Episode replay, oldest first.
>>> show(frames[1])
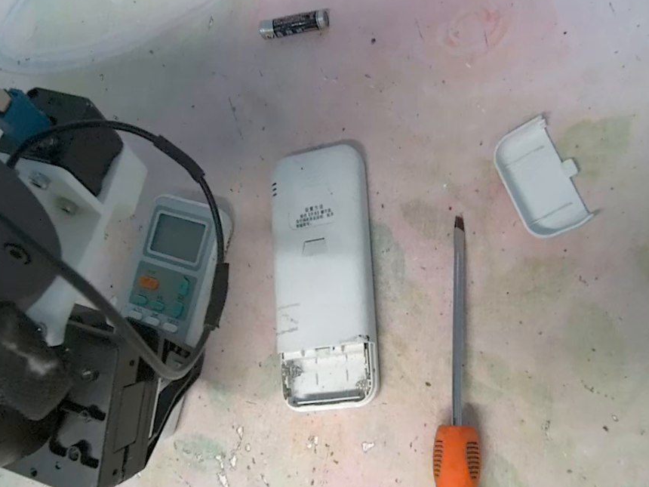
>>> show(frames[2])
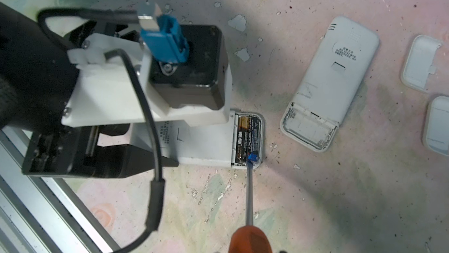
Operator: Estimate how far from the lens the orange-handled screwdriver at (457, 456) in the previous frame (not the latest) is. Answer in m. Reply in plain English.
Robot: It's roughly 0.238 m from the lens.
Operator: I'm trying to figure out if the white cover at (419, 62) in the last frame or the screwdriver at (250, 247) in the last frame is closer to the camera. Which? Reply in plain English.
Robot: The screwdriver is closer to the camera.
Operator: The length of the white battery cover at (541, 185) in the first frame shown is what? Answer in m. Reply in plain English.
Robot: Somewhere around 0.057 m.
